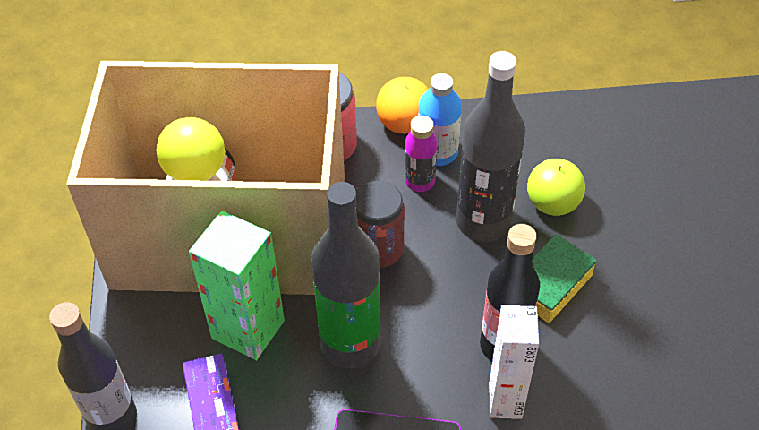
measured depth of the box at 238,284 (centimeters) = 116
range to the bottle at 91,373 (centimeters) = 111
viewer distance to the sponge at 560,275 (centimeters) = 132
depth excess of pixel 26,367 over pixel 357,207 (centimeters) = 77
pixel 466,87 observed depth (centimeters) = 253
depth reading for pixel 265,221 (centimeters) = 123
nearer the camera, pixel 734,75 or pixel 228,321 = pixel 228,321
distance the sponge at 560,275 to pixel 466,87 (centimeters) = 127
